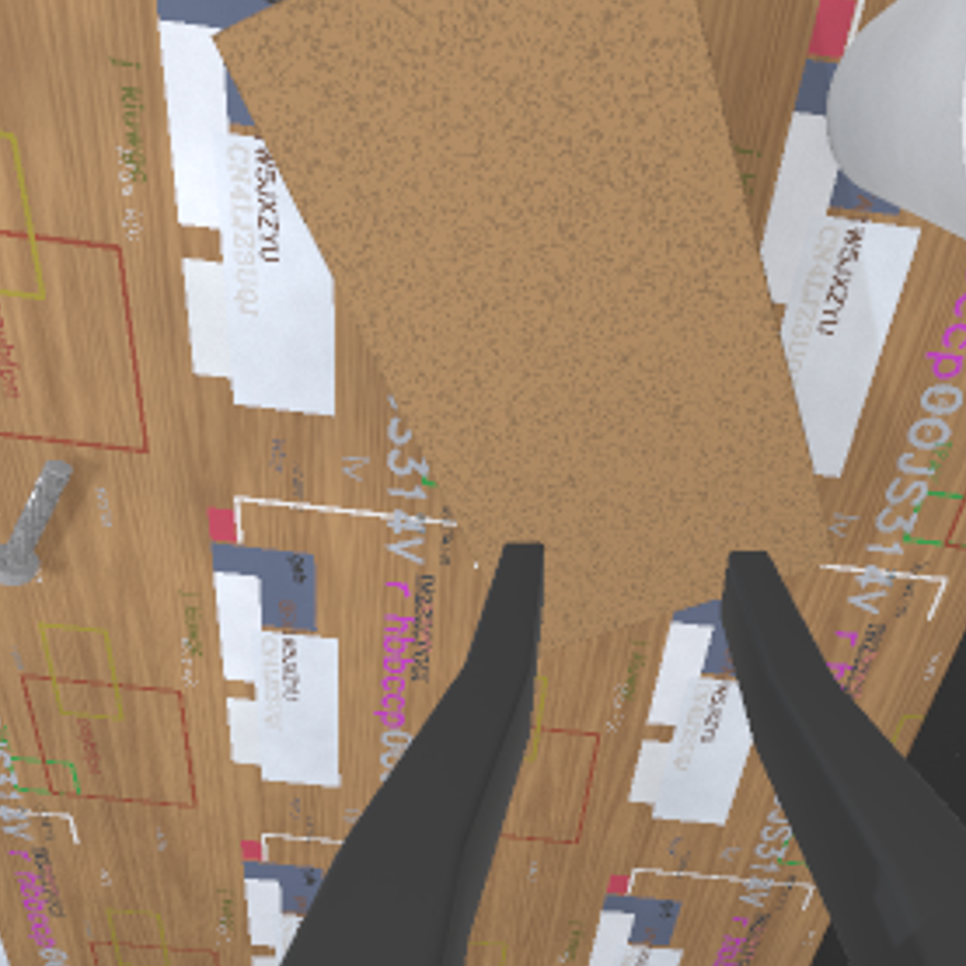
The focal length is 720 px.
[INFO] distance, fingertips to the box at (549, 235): 0.101 metres
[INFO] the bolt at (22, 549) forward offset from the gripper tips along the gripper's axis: 0.101 metres
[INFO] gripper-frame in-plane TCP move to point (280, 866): 0.146 metres to the left, then 0.238 metres down
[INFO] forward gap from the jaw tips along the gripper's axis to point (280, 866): 0.108 metres
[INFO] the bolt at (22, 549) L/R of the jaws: left
